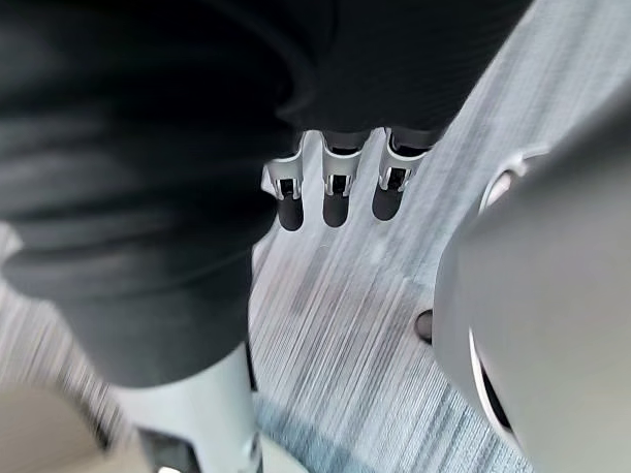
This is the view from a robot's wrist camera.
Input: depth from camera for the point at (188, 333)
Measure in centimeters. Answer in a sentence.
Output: The point at (188, 333) lies at roughly 5.7cm from the camera.
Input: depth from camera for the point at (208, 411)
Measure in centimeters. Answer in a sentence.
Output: The point at (208, 411) lies at roughly 6.5cm from the camera.
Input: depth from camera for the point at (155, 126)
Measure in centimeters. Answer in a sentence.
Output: The point at (155, 126) lies at roughly 4.4cm from the camera.
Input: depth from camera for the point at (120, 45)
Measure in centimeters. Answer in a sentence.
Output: The point at (120, 45) lies at roughly 3.8cm from the camera.
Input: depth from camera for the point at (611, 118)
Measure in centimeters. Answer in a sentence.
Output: The point at (611, 118) lies at roughly 10.1cm from the camera.
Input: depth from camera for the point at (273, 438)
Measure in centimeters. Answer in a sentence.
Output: The point at (273, 438) lies at roughly 59.2cm from the camera.
